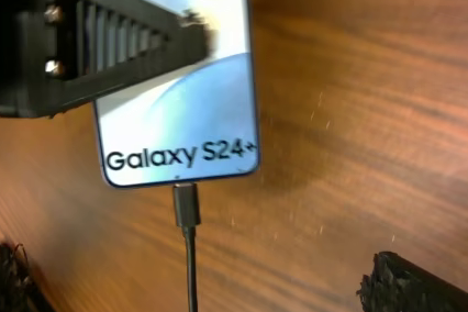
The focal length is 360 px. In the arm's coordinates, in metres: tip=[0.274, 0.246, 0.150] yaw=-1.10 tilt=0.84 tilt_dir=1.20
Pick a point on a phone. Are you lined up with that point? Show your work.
Phone: pixel (177, 122)
Spot straight below the gripper: (353, 227)
Offset right in the picture ~ -0.042 m
Offset up in the picture ~ 0.052 m
Picture right, in the arm's axes = (cos(yaw), sin(yaw)) = (cos(-1.10), sin(-1.10)) = (0.454, -0.891)
Picture up, in the arm's axes = (-sin(yaw), cos(yaw)) = (0.891, 0.454)
Move = offset right * picture right + offset up * picture up = -0.042 * (0.454, -0.891) + 0.052 * (0.891, 0.454) = (0.027, 0.061) m
Goal = tip + move = (0.274, 0.246) + (0.027, 0.061) = (0.301, 0.307) m
Distance to move = sqrt(0.027**2 + 0.061**2) = 0.067 m
Lined up (within 0.02 m)? 0.067 >= 0.02, so no
